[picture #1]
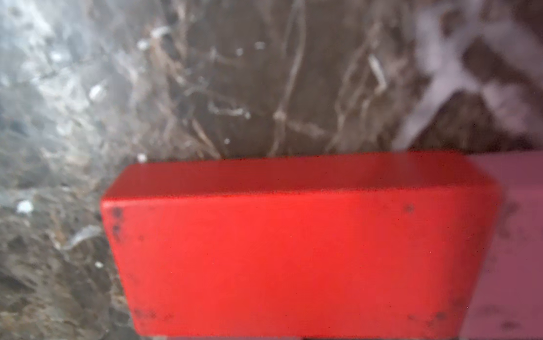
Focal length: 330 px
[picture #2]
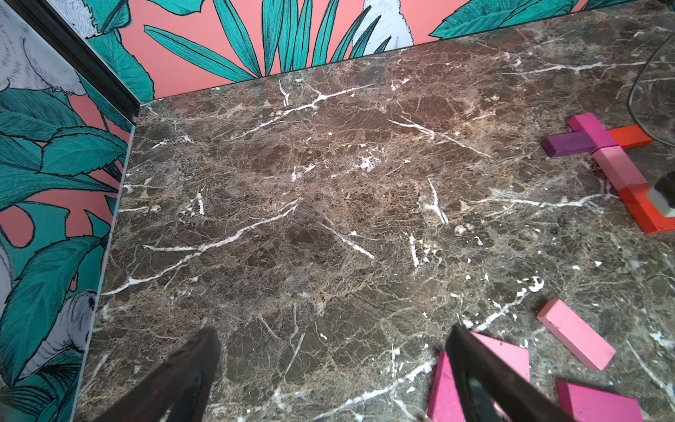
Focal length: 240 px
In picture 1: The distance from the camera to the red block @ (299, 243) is 54 millimeters.
